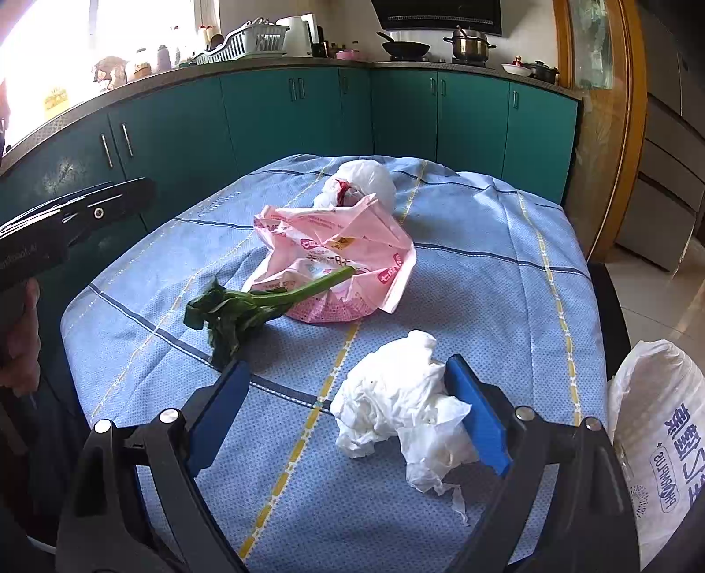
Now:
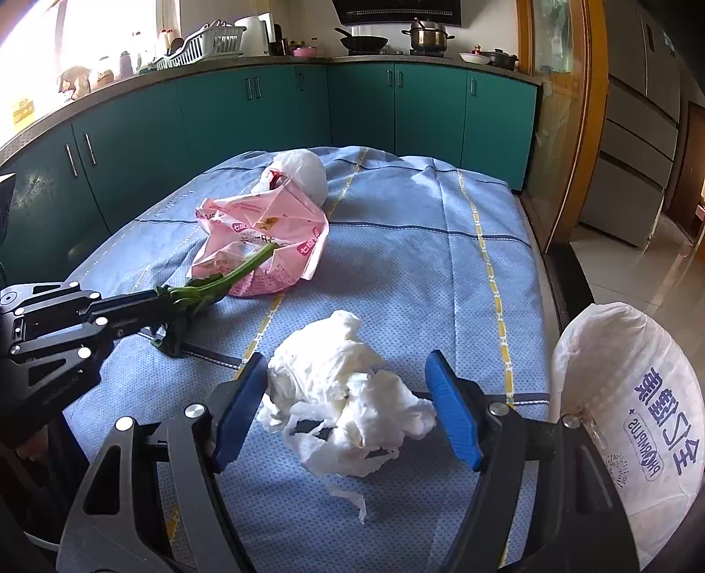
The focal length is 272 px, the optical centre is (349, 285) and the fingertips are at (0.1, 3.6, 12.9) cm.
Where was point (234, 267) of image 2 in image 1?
[301, 286]
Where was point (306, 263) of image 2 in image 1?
[387, 293]
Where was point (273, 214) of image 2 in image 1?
[351, 234]
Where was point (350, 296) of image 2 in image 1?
[432, 330]
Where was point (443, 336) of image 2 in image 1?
[523, 376]
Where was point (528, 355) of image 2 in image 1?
[593, 397]
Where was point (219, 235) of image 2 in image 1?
[283, 250]
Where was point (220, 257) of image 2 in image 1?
[287, 277]
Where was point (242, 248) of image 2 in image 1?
[309, 267]
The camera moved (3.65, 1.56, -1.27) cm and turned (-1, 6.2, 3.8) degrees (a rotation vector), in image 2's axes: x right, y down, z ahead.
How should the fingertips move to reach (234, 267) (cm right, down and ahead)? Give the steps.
Same point in image 1: (301, 286)
Lens distortion: too large to triangulate
Depth: about 18.3 cm
Right of the camera: about -8.3 cm
Down from the camera: about -1.3 cm
From the fingertips = (right, down, depth) - fingertips = (-8.3, -1.3, 18.3) - (0.1, 3.6, 12.9) = (-8.4, -4.9, 5.4) cm
Would closing now pinch that exact spot? no
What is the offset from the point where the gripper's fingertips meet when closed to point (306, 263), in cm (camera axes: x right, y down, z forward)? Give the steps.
Same point in image 1: (387, 293)
Lens distortion: small
With the camera's turn undone = (387, 293) rotated by (1, -6.2, -3.8) degrees = (358, 287)
Shift in x = 358 - 306 = 52 px
Pixels from centre = 358 - 349 = 9 px
Depth = (focal length * move right - pixels from centre * move ahead) / shift = (272 * 3.65 - 9 * (-1.27)) / 52 = (992.8 - (-11.43)) / 52 = 1004.23 / 52 = 19.3 cm
Right of the camera = (x - centre x) * depth / focal length = (306 - 349) * 19.3 / 272 = -3.1 cm
Down from the camera = (y - centre y) * depth / focal length = (263 - 285) * 19.3 / 272 = -1.6 cm
From the fingertips = (right, down, depth) - fingertips = (-3.1, -1.6, 19.3) - (0.1, 3.6, 12.9) = (-3.2, -5.2, 6.4) cm
Would closing now pinch that exact spot? no
